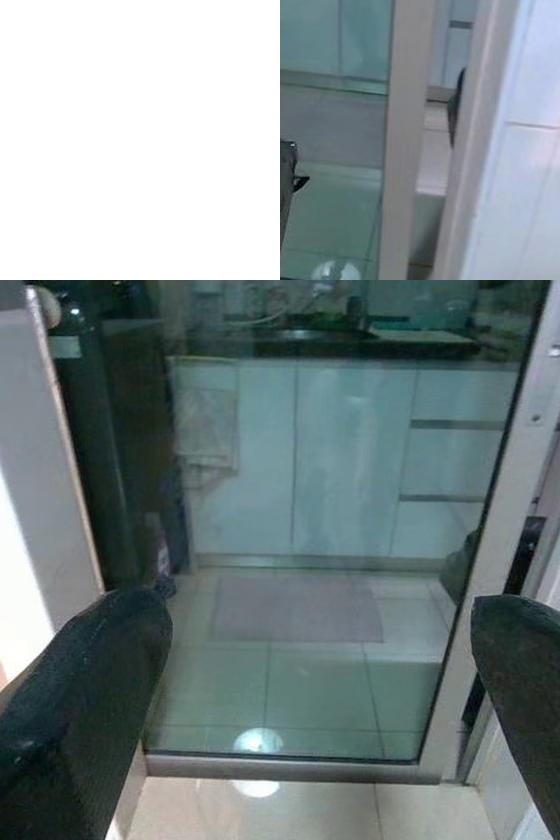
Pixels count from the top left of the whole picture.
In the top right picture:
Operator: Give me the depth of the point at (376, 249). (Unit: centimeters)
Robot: 90.8 centimeters
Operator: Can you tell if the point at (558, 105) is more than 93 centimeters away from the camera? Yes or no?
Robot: No
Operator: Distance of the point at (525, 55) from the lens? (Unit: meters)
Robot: 0.473 meters
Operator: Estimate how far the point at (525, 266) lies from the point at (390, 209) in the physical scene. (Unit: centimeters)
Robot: 27.9 centimeters
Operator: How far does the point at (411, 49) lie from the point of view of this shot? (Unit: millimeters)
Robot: 646 millimeters
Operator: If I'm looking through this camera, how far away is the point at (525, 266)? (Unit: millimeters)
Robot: 628 millimeters
